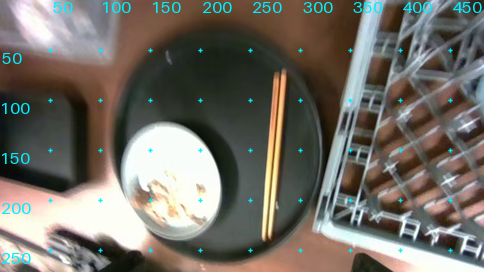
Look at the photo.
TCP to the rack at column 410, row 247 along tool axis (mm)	207
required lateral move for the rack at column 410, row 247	right
